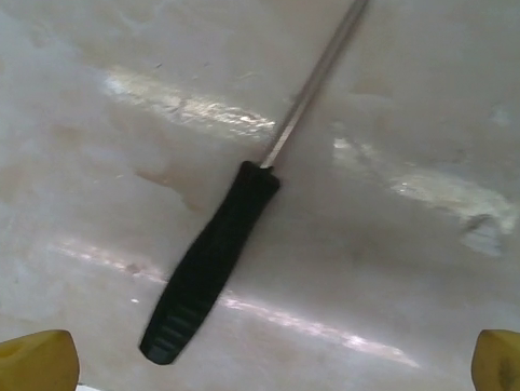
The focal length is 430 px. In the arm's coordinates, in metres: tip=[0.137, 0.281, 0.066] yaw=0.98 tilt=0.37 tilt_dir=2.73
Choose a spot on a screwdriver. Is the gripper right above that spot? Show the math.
Screwdriver: pixel (200, 278)
Spot straight below the gripper: (285, 274)
Offset right in the image: about -0.029 m
Offset up in the image: about 0.001 m
Image right, in the arm's axes = (cos(yaw), sin(yaw)) = (cos(0.98), sin(0.98)) = (0.557, 0.830)
Image up, in the arm's axes = (-sin(yaw), cos(yaw)) = (-0.830, 0.557)
Move = offset right * image right + offset up * image up = -0.029 * (0.557, 0.830) + 0.001 * (-0.830, 0.557) = (-0.017, -0.024) m
Target = tip + move = (0.137, 0.281) + (-0.017, -0.024) = (0.120, 0.257) m
Length of the move = sqrt((-0.017)^2 + (-0.024)^2) = 0.029 m
Lined up (within 0.02 m)? 0.029 >= 0.02, so no
